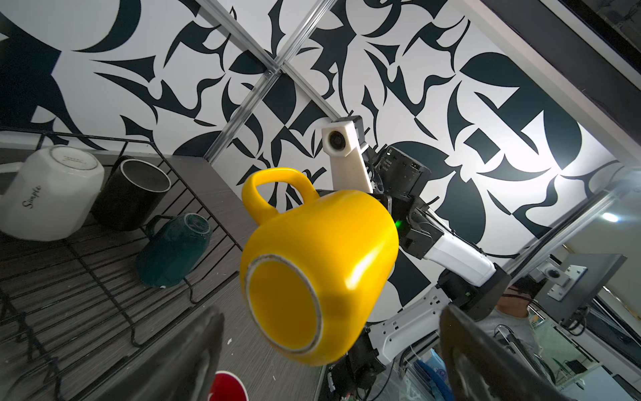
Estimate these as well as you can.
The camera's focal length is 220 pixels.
The spot at (361, 318) or the spot at (499, 281), farther from camera? Answer: the spot at (499, 281)
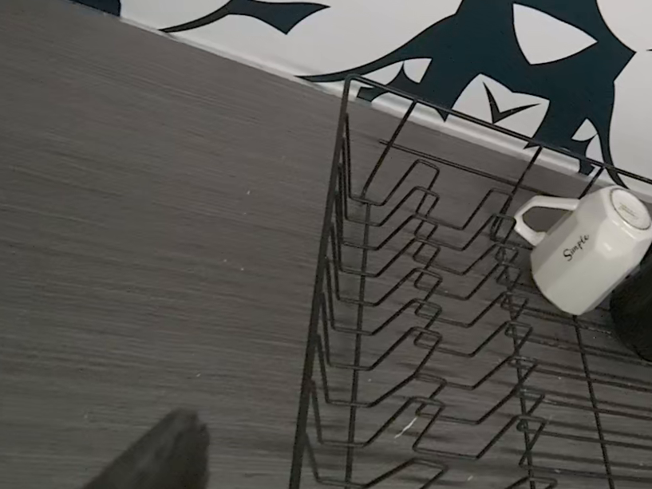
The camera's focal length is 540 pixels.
The spot at (570, 65) or the spot at (503, 436), farther from camera? Answer: the spot at (570, 65)
